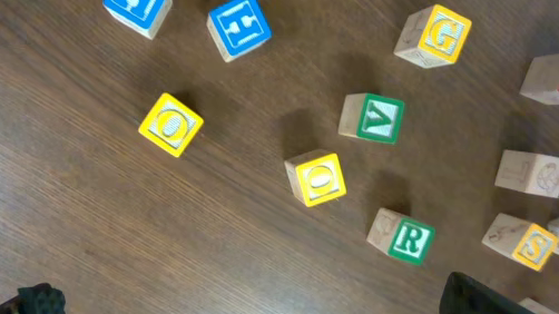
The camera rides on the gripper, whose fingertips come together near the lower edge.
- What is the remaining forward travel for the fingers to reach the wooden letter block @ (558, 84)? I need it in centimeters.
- 19 centimeters from the fingertips.
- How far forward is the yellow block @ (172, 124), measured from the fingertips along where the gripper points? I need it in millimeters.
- 148 millimeters or so.
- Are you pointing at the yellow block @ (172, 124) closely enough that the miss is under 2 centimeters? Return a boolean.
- False
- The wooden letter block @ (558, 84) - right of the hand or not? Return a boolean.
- True
